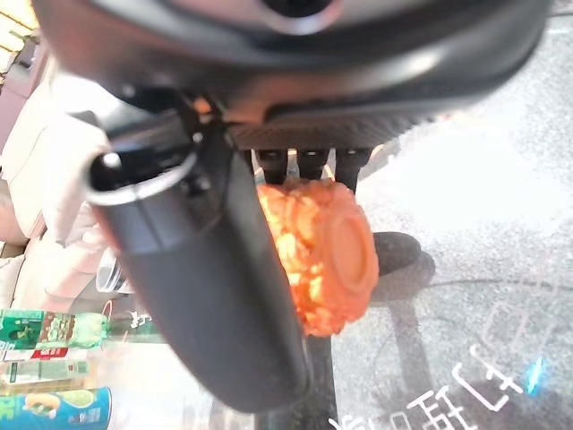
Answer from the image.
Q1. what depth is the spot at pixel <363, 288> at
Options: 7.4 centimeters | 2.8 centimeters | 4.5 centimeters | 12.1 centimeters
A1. 12.1 centimeters

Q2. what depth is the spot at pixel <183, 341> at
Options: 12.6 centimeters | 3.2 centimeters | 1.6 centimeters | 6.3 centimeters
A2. 6.3 centimeters

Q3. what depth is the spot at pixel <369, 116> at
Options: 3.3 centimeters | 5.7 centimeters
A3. 5.7 centimeters

